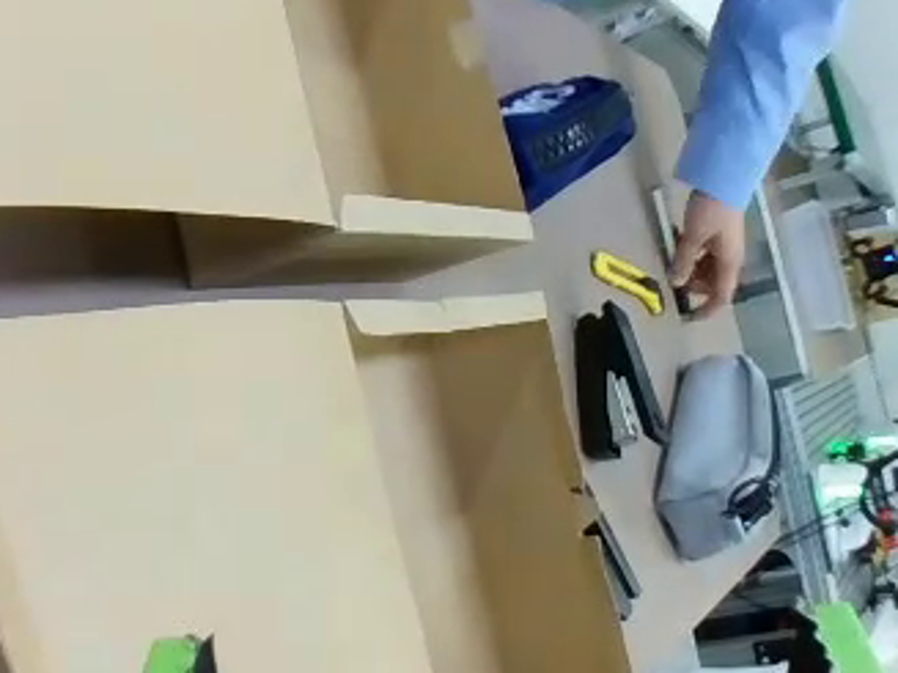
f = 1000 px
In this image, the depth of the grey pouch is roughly 841 mm.
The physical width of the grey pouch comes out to 100 mm.
